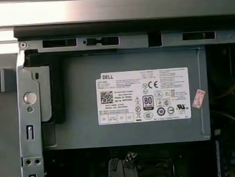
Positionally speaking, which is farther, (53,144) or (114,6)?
(114,6)

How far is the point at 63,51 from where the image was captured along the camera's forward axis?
0.691 feet

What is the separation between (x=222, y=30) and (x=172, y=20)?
42 millimetres

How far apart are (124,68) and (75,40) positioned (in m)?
0.046

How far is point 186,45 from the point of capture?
0.219 metres

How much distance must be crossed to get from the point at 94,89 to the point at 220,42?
109 millimetres

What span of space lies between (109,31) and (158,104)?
0.237ft

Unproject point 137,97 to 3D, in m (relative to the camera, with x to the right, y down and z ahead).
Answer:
(0.017, 0.007, 0.226)

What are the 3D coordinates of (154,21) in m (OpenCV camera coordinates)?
(0.029, -0.053, 0.211)

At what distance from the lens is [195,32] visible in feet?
0.712

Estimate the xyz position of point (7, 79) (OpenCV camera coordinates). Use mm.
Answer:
(-141, -11, 338)

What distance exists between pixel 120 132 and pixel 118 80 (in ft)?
0.140

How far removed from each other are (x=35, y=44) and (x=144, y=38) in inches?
3.39

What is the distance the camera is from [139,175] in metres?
0.371

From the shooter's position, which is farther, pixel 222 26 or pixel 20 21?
pixel 20 21

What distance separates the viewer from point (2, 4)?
0.367m

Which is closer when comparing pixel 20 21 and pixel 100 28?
pixel 100 28

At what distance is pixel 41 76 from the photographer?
0.208m

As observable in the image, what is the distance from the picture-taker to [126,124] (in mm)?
227

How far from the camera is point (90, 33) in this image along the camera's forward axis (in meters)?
0.209

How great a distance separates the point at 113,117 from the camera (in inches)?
8.89
